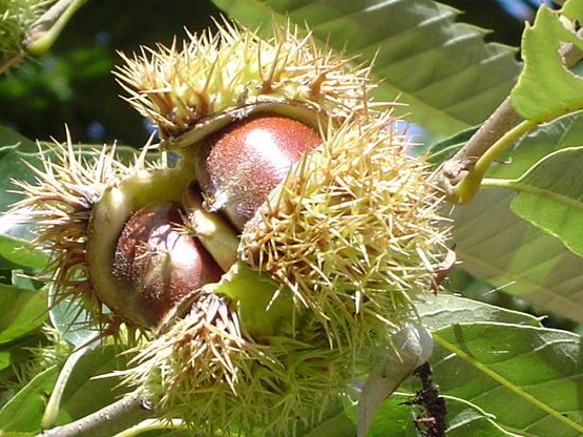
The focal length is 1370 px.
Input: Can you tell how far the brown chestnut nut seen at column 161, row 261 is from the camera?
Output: ~0.309 m
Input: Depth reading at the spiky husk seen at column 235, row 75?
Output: ~0.325 m
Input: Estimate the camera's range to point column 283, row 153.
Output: ~0.312 m
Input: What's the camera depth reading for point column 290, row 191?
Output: ~0.295 m
